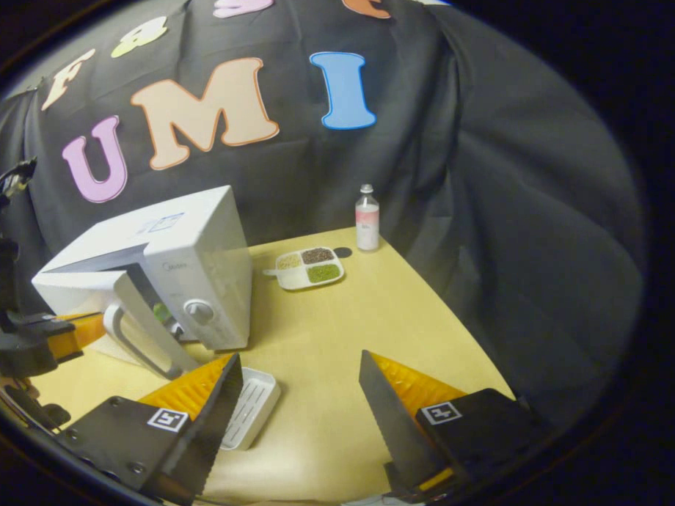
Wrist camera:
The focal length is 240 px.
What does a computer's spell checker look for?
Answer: Misspelled words
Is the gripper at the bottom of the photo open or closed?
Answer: The gripper is open.
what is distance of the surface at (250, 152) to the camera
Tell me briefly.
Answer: 21.0 in, roughly.
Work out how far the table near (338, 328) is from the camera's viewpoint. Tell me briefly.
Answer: The camera is 15.9 in from the table near (338, 328).
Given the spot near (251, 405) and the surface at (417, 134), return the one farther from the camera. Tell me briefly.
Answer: That would be the surface at (417, 134).
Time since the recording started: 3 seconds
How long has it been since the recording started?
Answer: It has been 3 seconds since the recording started.
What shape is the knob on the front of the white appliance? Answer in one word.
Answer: Round
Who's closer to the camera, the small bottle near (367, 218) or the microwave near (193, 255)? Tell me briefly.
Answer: It looks like the microwave is nearer.
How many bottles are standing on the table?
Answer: There is one bottle on the table.
